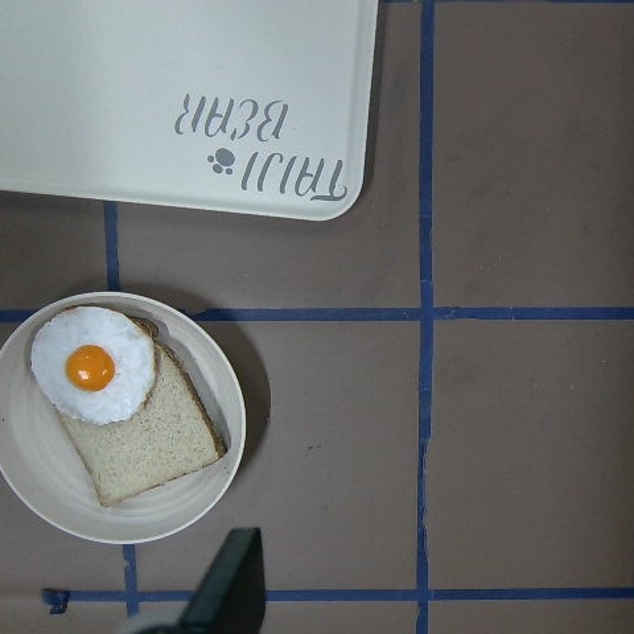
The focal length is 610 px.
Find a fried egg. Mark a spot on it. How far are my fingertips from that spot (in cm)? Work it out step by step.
Where the fingertips would meet: pixel (445, 538), depth ≈ 16.0 cm
Fried egg: pixel (94, 369), depth ≈ 45.6 cm
Ahead = object depth − fingertip depth = 45.6 − 16.0 = 29.6 cm
Right of the fingertips ≈ -23.9 cm
Down from the fingertips ≈ -1.9 cm
Distance = √(ahead² + right² + down²) = √(29.6² + (-23.9)² + (-1.9)²) = 38.1 cm
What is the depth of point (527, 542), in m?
0.513
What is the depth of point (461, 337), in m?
0.490
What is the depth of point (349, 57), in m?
0.458
